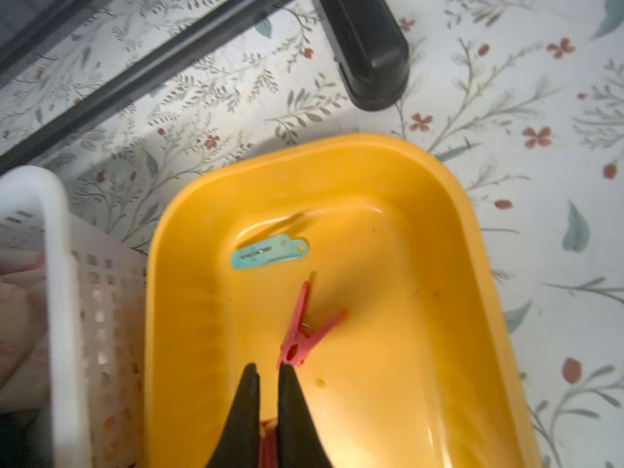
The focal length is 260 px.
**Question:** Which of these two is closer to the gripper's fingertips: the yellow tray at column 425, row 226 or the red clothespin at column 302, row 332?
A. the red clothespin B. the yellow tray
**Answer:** A

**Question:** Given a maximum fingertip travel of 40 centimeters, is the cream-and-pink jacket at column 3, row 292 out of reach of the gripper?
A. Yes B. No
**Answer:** B

